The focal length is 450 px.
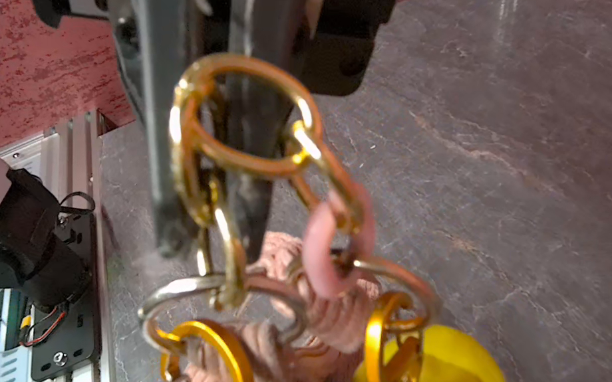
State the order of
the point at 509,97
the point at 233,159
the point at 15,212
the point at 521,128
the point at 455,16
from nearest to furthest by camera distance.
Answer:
1. the point at 233,159
2. the point at 15,212
3. the point at 521,128
4. the point at 509,97
5. the point at 455,16

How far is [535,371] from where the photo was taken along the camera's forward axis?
1.155ft

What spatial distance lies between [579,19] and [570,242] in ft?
1.052

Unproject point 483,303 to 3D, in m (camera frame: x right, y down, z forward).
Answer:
(0.154, 0.093, 0.393)

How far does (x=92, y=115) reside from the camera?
0.695 m

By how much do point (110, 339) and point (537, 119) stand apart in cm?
50.8

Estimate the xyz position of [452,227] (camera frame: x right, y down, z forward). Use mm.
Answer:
(142, 35, 446)

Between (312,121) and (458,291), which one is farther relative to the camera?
(458,291)

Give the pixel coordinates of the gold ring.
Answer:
(238, 117)

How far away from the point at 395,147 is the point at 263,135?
1.553 ft

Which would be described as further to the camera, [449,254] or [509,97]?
[509,97]

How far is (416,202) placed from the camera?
1.552 feet

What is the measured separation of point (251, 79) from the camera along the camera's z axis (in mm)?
67

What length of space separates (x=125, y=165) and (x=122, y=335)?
0.242 metres

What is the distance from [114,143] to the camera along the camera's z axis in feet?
2.106

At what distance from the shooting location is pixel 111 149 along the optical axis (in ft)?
2.082

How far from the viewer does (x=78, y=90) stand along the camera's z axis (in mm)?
682

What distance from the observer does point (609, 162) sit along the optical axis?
0.457 meters
